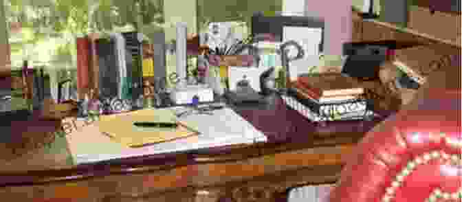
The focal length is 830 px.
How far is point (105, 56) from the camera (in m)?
2.679
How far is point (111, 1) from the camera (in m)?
3.059
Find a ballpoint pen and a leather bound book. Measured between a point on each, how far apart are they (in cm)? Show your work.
Ballpoint pen: pixel (155, 124), depth ≈ 247.1 cm
Leather bound book: pixel (331, 84), depth ≈ 267.8 cm
Difference in the image plane ≈ 56.0 cm
Depth difference = 267.8 − 247.1 = 20.7 cm
Distance = √(difference in the image plane² + depth difference²) = √(56.0² + 20.7²) = 59.7 cm
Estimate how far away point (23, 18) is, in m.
2.967
